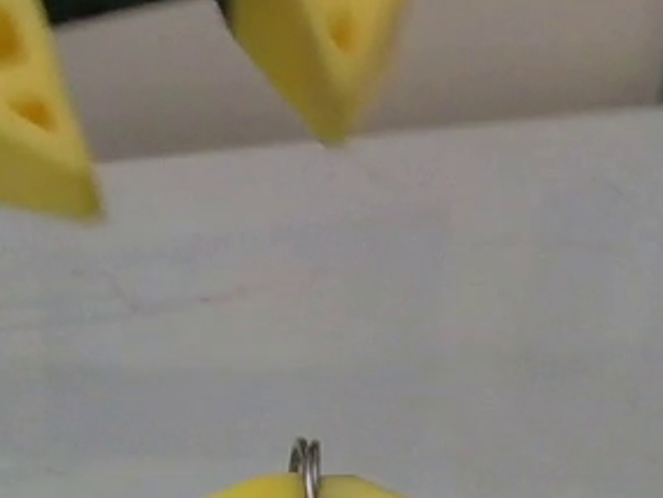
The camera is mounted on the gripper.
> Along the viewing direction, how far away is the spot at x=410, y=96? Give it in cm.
85cm
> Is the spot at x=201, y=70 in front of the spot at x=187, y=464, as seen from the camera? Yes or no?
no
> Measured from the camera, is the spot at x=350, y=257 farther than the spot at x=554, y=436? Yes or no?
yes
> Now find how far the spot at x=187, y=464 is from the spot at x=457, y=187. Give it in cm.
34cm
